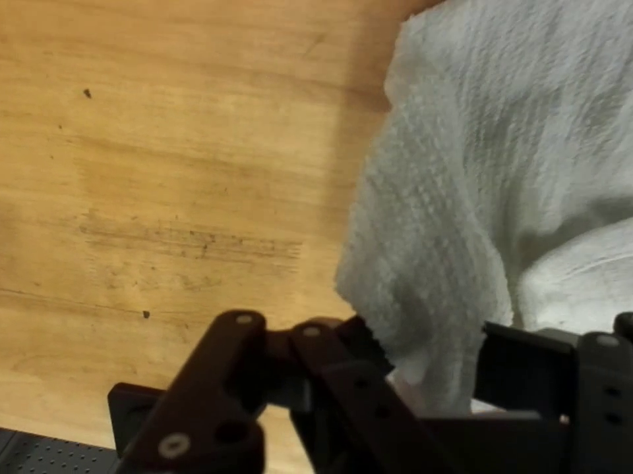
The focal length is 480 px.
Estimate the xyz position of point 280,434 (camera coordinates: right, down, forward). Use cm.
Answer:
(-2.7, 14.9, 36.3)

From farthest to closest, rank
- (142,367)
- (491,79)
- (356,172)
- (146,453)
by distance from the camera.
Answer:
(142,367), (356,172), (491,79), (146,453)

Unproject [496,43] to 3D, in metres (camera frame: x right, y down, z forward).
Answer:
(0.076, -0.082, 0.204)

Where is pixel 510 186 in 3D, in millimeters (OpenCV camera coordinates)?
(90, -23, 225)

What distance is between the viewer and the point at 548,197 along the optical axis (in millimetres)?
224

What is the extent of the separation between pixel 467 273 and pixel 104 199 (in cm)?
22.6

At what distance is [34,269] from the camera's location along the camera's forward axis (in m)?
0.321

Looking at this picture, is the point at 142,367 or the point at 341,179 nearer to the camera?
the point at 341,179

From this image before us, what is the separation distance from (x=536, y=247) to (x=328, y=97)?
123 mm

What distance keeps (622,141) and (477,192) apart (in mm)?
64

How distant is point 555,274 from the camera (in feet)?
0.740

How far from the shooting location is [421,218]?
0.477 feet

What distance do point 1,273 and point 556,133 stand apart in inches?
13.62

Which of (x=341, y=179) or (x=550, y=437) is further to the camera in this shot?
(x=341, y=179)

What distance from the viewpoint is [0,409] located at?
0.402 meters

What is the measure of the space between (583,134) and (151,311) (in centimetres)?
27.0

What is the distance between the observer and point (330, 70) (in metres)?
0.231

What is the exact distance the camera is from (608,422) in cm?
8.4

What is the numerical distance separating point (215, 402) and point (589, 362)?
0.082 meters

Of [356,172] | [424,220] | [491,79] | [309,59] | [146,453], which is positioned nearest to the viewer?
[146,453]

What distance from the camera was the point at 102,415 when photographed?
384 millimetres

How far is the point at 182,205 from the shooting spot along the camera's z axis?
279 millimetres

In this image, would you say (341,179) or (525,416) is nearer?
(525,416)
